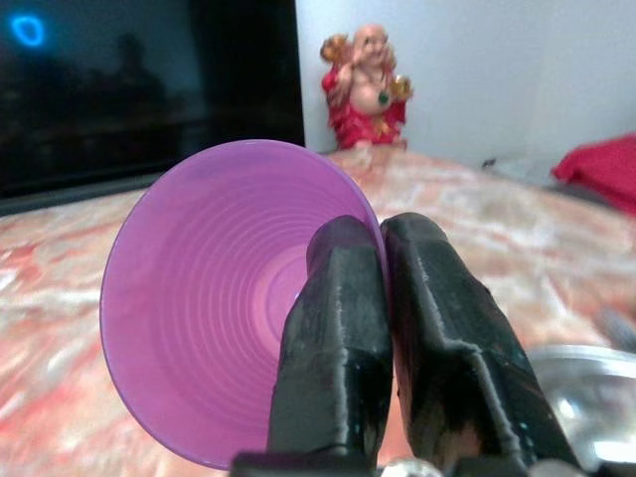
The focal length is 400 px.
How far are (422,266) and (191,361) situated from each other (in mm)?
81

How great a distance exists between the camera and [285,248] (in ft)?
0.468

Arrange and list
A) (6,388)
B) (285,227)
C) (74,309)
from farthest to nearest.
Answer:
(74,309), (6,388), (285,227)

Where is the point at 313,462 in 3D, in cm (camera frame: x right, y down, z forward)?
(0.0, 3.0, 5.0)

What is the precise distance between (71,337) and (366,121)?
93.1cm

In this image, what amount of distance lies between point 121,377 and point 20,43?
3.187 feet

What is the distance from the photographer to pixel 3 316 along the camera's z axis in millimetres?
361

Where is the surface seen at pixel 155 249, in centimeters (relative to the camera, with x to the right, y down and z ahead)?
(-4.8, 0.5, 12.0)

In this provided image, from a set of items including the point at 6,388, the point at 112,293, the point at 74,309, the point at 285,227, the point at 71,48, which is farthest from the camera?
the point at 71,48

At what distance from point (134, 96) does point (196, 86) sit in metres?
0.138

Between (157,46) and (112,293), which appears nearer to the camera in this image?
(112,293)

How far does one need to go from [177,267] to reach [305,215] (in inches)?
1.74

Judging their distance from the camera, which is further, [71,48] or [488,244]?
[71,48]

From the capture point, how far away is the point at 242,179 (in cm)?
12.5

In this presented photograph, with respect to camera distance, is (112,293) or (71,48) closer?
(112,293)

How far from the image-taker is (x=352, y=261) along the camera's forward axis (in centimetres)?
6.9

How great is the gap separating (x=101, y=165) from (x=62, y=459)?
83.0 centimetres

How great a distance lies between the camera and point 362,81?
1061 mm

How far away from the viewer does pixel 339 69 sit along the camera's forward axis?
1.038m

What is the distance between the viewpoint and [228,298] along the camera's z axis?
5.44 inches

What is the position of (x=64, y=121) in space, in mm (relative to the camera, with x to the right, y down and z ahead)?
(-544, -239, 857)

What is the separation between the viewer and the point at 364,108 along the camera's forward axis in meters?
1.075

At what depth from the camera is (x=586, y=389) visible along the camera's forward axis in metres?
0.198
